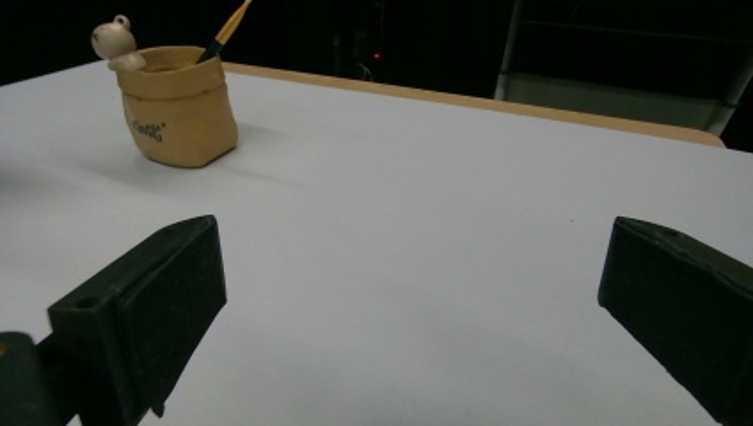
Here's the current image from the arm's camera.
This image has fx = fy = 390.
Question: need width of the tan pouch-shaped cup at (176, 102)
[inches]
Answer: 3.0 in.

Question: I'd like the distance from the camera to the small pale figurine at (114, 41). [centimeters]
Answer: 26.7 cm.

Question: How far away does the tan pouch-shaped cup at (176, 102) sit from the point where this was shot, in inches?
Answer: 10.8 in.

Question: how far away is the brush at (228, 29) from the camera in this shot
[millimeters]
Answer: 282 mm.

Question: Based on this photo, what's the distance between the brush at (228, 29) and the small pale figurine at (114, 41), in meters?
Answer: 0.077 m.

